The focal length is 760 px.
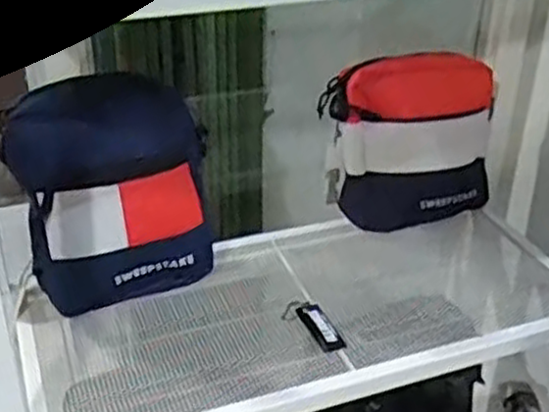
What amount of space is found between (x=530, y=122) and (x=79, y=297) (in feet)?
1.773

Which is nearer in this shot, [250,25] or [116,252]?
[116,252]

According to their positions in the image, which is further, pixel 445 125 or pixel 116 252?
pixel 445 125

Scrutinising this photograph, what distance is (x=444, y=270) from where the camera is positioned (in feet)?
3.087

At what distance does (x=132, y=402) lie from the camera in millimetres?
913

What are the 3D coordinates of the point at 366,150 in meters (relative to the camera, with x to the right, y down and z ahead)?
(0.097, -0.058, 0.803)

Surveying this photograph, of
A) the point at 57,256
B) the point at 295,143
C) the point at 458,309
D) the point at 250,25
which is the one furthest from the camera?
the point at 295,143

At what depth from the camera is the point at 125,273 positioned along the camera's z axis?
0.709 m

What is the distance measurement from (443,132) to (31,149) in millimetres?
405

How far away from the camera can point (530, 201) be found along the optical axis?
0.906 meters

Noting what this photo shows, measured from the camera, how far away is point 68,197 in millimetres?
674

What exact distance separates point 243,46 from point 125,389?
21.50 inches

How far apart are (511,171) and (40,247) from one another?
549 millimetres

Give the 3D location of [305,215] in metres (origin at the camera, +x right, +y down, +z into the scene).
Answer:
(0.054, 0.016, 1.332)

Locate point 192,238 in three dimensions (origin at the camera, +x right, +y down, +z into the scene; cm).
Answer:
(-7.8, 3.1, 72.7)

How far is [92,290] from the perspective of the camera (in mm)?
700

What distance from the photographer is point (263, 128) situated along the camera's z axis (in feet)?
4.248

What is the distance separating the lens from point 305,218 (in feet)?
4.371

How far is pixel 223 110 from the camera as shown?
1.211 meters

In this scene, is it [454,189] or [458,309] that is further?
[458,309]

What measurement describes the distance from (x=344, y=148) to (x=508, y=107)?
21.1 centimetres

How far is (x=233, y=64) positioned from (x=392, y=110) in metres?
0.452

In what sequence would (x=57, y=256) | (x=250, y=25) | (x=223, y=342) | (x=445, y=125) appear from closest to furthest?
(x=57, y=256) → (x=445, y=125) → (x=223, y=342) → (x=250, y=25)
